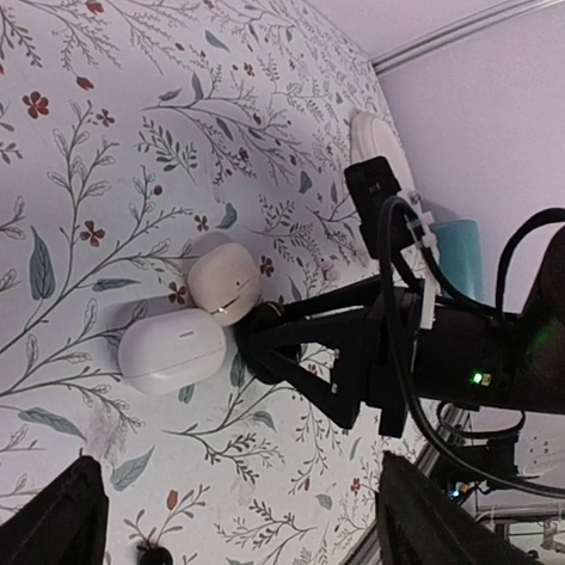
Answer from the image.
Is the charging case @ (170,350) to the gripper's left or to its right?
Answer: left
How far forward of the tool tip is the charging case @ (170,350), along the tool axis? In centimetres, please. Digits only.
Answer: 9.8
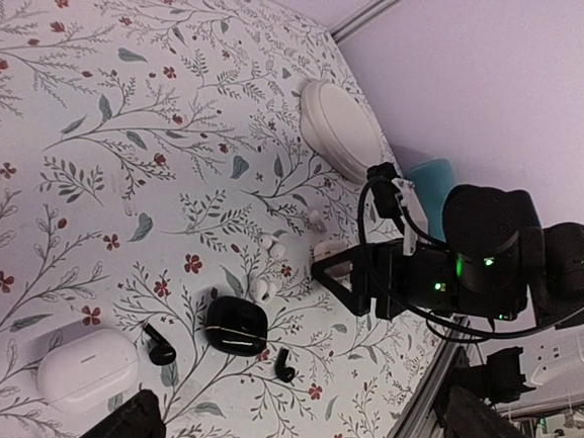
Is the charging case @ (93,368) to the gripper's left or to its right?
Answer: left
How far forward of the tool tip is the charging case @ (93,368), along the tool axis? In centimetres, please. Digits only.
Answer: 5.0
